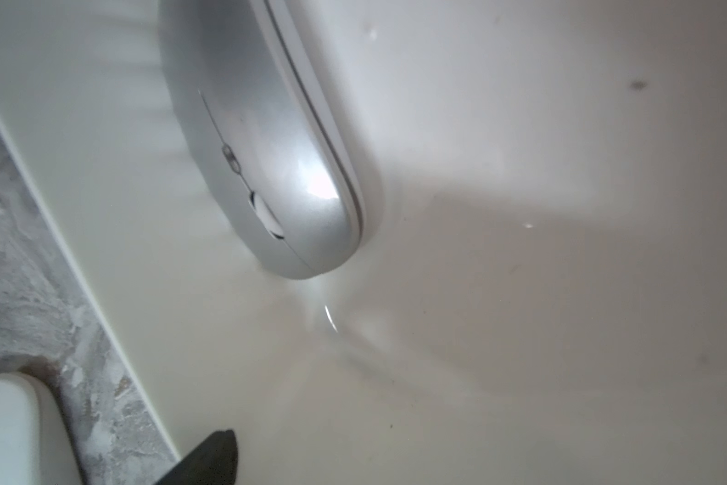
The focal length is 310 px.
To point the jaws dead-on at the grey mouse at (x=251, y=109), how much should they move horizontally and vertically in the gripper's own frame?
Left 38 millimetres, up 87 millimetres
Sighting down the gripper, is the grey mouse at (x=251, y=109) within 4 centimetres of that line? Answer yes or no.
No
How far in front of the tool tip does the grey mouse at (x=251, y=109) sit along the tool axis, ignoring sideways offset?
~39 millimetres
